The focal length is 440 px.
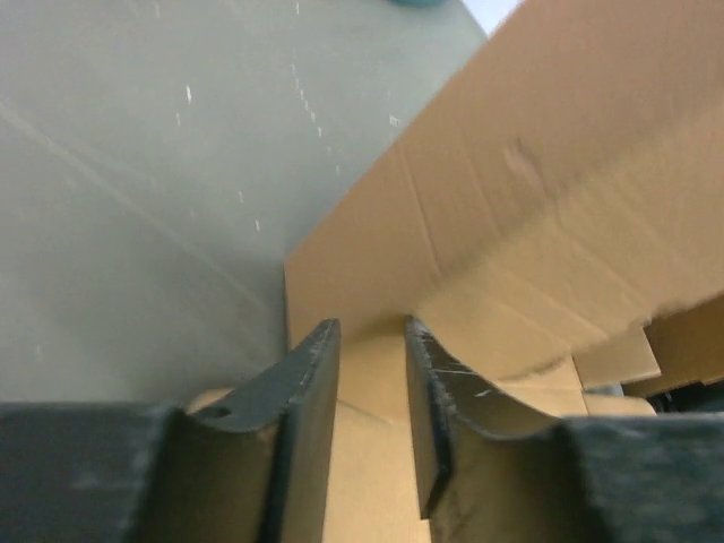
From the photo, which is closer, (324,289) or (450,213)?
(450,213)

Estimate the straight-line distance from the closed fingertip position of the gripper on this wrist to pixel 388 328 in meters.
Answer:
0.007

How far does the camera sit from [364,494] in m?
0.192

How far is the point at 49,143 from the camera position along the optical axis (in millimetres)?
171

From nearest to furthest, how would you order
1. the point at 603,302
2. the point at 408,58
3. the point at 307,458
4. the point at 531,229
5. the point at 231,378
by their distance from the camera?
the point at 307,458 → the point at 531,229 → the point at 603,302 → the point at 231,378 → the point at 408,58

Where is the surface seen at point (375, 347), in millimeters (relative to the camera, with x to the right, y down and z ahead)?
(3, 28, 162)

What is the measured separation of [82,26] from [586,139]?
0.222 meters

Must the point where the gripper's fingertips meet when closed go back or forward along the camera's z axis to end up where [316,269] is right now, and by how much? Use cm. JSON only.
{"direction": "forward", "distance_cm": 3.8}

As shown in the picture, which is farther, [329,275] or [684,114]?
[329,275]

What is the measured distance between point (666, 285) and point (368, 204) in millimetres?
102

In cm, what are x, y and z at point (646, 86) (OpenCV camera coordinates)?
(6.2, -4.1, 9.7)

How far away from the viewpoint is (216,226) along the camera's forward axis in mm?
202

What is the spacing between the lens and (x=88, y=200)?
0.171 metres

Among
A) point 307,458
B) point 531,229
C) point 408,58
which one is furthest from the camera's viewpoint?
point 408,58

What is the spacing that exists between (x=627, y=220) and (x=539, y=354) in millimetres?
70

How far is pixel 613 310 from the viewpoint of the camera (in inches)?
5.73

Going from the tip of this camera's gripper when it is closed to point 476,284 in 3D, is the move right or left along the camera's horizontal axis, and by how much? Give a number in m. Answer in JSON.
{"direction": "right", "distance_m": 0.032}

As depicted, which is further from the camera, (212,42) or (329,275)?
(212,42)

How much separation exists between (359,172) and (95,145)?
0.490 feet

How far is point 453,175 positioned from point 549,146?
30 millimetres

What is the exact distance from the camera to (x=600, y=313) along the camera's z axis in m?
0.147

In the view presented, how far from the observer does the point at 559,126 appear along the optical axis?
0.111m

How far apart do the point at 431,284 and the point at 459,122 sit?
0.167ft

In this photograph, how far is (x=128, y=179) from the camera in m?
0.185

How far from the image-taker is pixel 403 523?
0.198 m

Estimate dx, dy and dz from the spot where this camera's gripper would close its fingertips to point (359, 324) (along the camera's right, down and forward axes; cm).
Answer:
(-0.4, 0.0, 1.0)

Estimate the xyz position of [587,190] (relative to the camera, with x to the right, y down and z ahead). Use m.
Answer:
(0.054, -0.020, 0.107)
